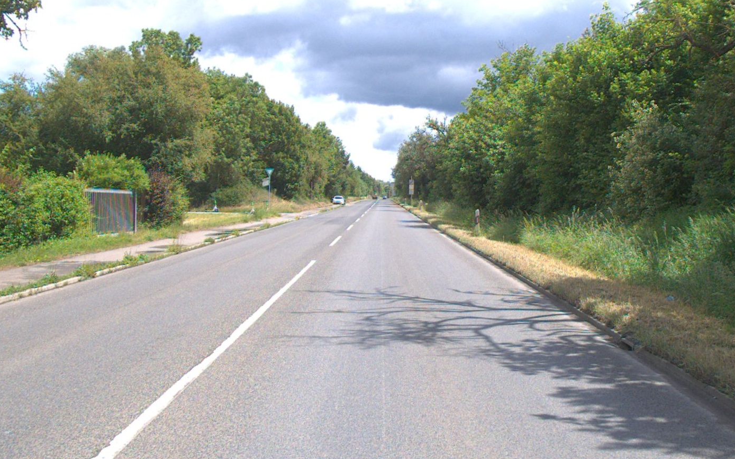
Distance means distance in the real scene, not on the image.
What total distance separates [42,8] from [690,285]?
12755mm

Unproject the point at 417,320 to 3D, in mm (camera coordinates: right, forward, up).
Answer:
(629, 10717, -1080)

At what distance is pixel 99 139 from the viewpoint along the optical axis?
121 feet

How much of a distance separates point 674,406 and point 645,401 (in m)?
0.26

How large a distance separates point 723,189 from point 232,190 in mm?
62718

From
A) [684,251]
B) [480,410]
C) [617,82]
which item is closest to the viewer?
[480,410]

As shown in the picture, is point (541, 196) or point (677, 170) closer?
point (677, 170)

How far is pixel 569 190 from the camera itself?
1303 inches

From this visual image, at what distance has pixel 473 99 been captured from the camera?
171ft

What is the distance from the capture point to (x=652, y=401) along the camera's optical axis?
6.58 m

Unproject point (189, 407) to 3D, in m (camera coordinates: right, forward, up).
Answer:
(-1.29, 6.32, -1.24)

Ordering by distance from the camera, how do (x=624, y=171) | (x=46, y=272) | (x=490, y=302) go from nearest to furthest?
(x=490, y=302), (x=46, y=272), (x=624, y=171)

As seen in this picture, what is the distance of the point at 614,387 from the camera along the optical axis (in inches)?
275

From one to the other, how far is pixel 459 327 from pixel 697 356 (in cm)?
333

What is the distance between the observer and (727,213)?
1740 centimetres

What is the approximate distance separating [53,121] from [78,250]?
1514 cm

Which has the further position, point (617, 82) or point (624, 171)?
point (617, 82)

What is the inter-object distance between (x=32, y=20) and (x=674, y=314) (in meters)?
13.1

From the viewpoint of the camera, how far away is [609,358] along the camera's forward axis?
27.3ft

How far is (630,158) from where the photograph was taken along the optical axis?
24192mm

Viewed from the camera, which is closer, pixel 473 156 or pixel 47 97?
pixel 47 97

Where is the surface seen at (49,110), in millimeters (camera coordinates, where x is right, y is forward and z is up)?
(-13725, 37350, 4908)

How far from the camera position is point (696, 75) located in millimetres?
24034
